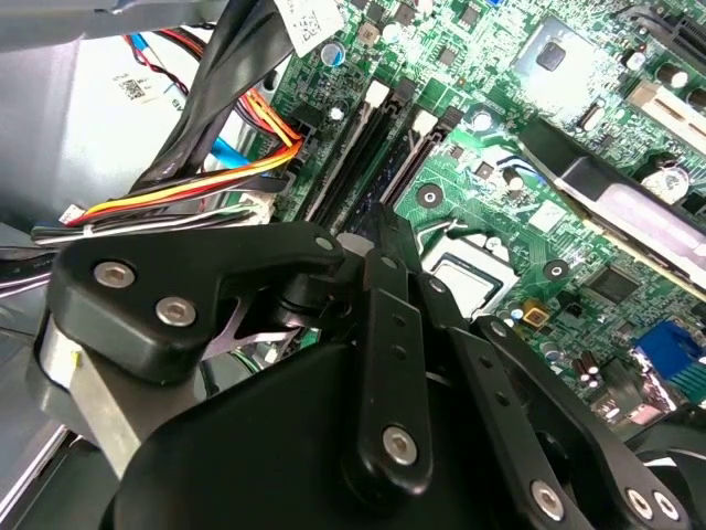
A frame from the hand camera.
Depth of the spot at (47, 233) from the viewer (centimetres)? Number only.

15.5

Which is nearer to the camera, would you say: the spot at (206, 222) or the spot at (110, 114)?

spot at (206, 222)

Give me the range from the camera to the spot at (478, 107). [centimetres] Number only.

17.7

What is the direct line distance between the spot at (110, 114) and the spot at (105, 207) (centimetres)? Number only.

8.1

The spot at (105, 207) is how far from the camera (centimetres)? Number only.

15.3

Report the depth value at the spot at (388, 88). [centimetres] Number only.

15.8

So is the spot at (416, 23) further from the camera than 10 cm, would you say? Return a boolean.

True

